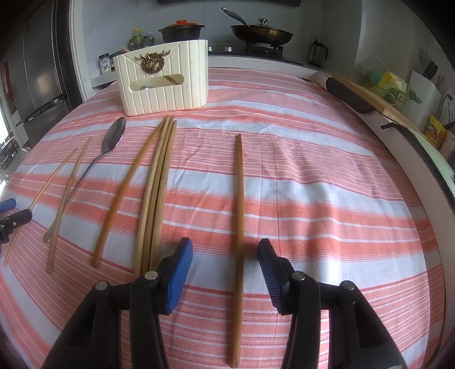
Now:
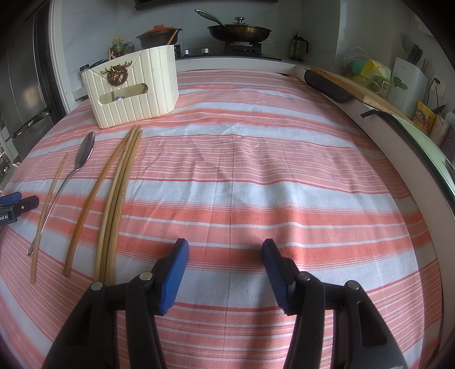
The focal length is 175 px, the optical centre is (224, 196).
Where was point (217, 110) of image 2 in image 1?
[250, 109]
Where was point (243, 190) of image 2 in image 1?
[287, 187]
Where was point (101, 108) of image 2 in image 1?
[130, 94]
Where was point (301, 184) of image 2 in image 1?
[335, 185]
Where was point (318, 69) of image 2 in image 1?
[339, 78]
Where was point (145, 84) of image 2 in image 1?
[181, 75]
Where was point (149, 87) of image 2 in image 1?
[185, 79]
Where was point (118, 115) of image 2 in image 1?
[148, 103]
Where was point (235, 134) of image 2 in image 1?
[272, 133]
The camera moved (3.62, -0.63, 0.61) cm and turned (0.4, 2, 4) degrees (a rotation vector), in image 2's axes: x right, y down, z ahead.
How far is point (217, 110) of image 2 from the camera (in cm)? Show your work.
Same point in image 1: (250, 109)
Lens distortion: too large to triangulate
Depth by eye ≈ 25.9 cm
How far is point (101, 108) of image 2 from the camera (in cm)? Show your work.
Same point in image 1: (130, 94)
Lens distortion: too large to triangulate
Depth by eye ≈ 21.9 cm
